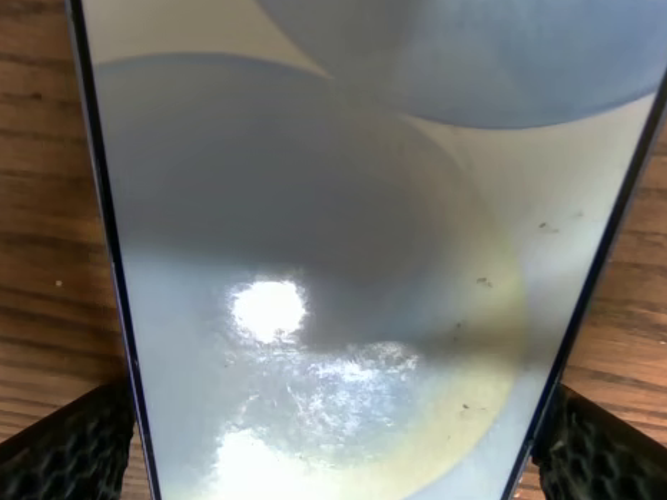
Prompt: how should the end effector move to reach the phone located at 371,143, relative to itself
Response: right by 9 mm, up by 56 mm and back by 5 mm

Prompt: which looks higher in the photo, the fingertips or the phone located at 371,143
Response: the phone located at 371,143

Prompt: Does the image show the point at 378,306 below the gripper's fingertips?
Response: no

